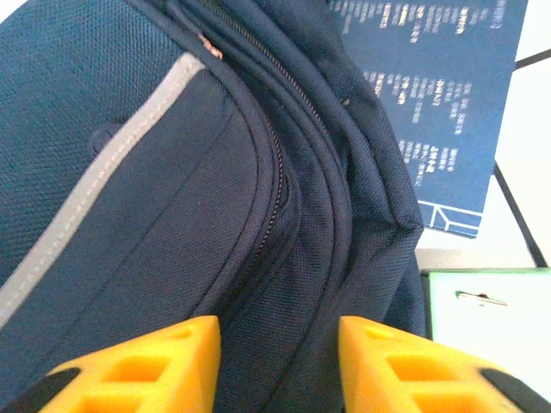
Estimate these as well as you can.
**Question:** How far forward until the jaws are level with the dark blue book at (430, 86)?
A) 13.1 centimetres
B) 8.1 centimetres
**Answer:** B

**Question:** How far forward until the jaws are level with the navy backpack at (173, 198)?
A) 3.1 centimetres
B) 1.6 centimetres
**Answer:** A

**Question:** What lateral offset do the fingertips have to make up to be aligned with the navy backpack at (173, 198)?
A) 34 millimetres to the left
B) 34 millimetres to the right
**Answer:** A

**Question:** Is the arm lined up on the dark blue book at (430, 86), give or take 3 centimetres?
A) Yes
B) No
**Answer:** B

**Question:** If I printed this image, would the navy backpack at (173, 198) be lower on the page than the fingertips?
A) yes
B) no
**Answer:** B

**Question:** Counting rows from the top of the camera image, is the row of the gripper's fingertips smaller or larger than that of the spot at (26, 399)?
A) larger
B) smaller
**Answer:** B

